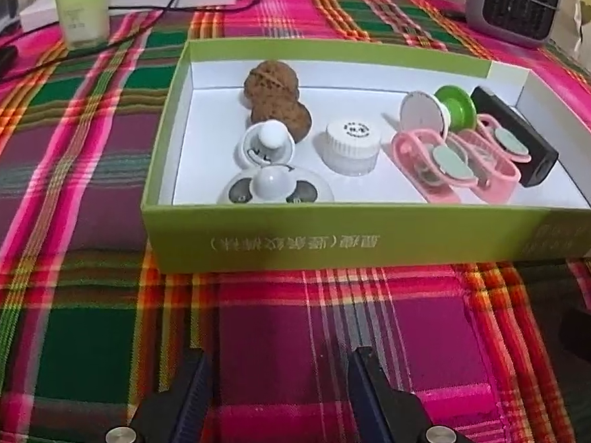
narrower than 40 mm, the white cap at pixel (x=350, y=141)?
Yes.

